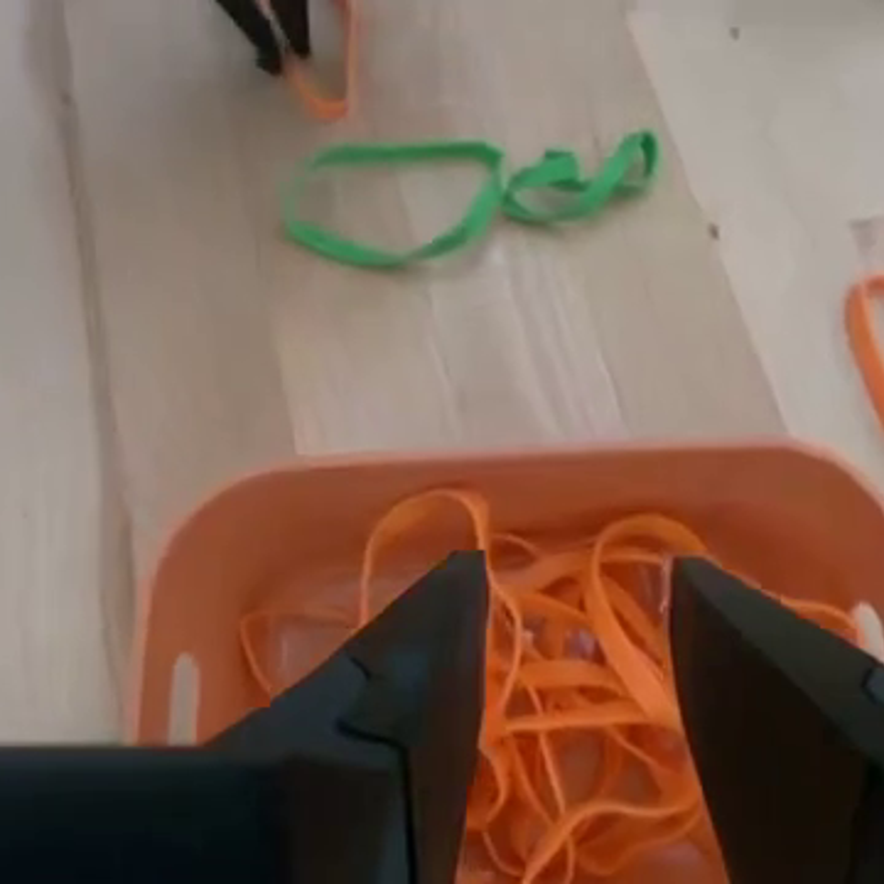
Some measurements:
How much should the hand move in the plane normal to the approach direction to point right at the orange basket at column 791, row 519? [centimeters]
5.4 cm to the right and 2.4 cm down

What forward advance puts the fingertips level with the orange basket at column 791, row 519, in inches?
2.7 in

